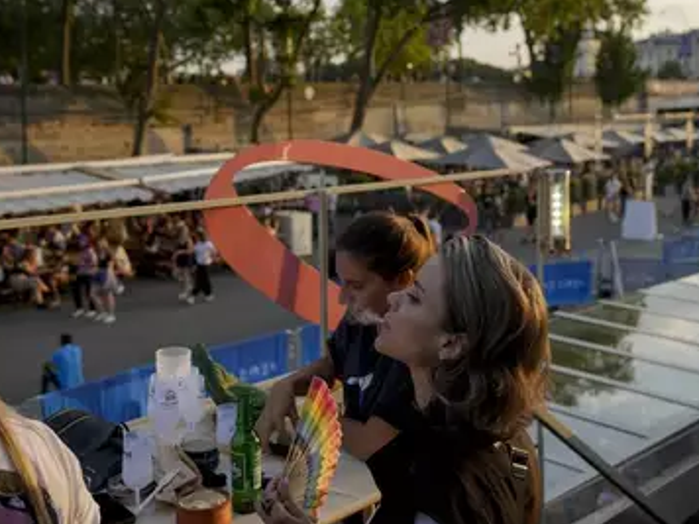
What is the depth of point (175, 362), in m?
3.207
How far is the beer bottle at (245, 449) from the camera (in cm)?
281.4
